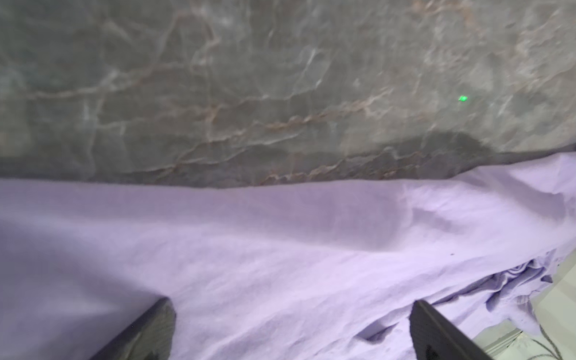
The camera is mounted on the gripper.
| nearer of the point at (206, 73) and the point at (501, 354) | the point at (206, 73) |
| camera range to the point at (575, 121) | 6.9 inches |
| depth reading for the point at (535, 135) | 6.3 inches |
| sensor-to-point at (87, 325) distance | 3.0 inches |
| depth offset the point at (477, 288) relative to the point at (260, 173) | 5.7 inches |
| line length the point at (87, 325) to the point at (575, 121) | 11.8 inches |
| 3D distance between the point at (260, 173) and the point at (206, 73) | 1.4 inches |
